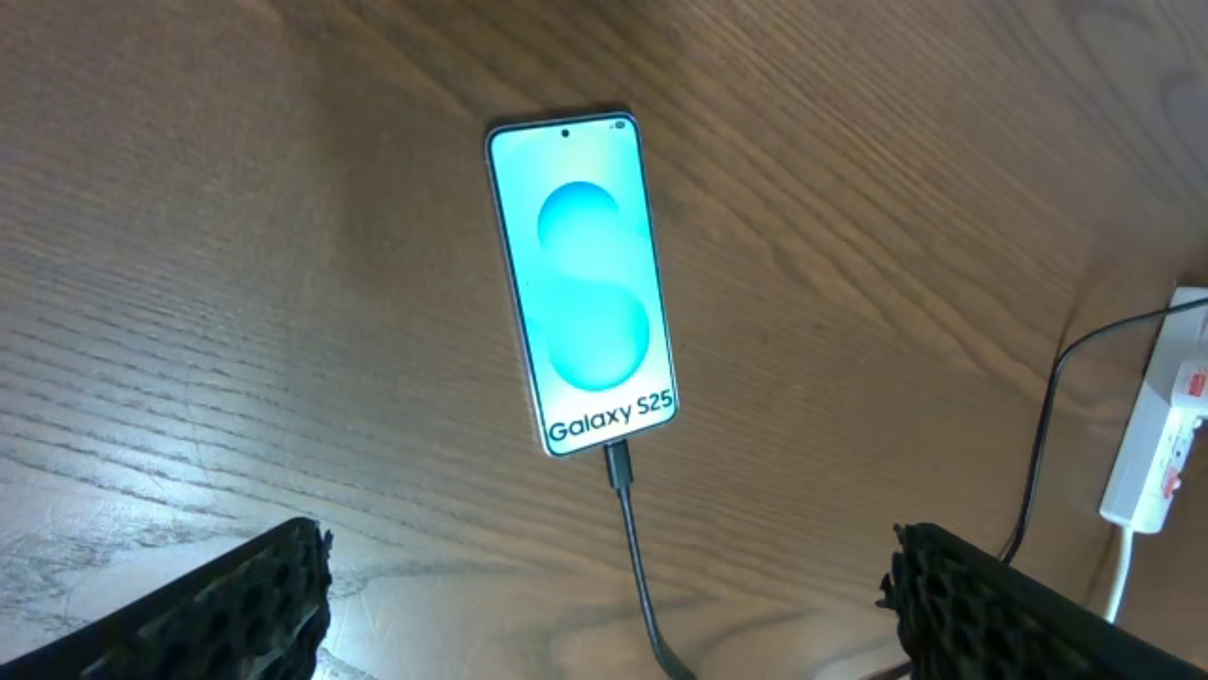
the phone measured width ... 6.8 centimeters
the phone len ... 14.5 centimeters
